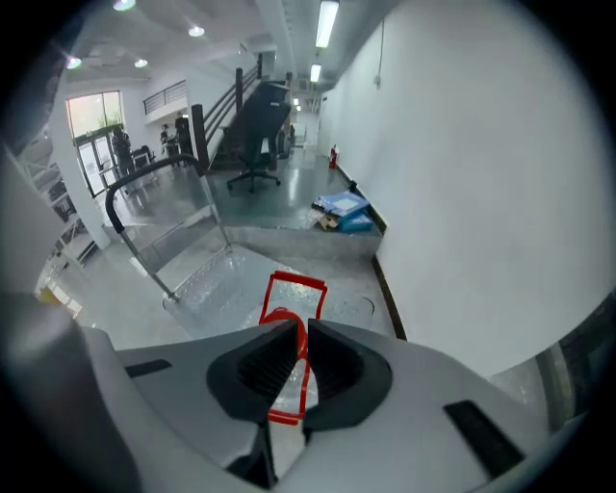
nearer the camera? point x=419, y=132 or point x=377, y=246 It's point x=419, y=132.
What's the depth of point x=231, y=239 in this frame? About 1114 millimetres.
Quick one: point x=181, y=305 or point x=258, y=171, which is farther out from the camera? It's point x=258, y=171.
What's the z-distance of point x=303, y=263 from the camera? Somewhere near 1190 millimetres.
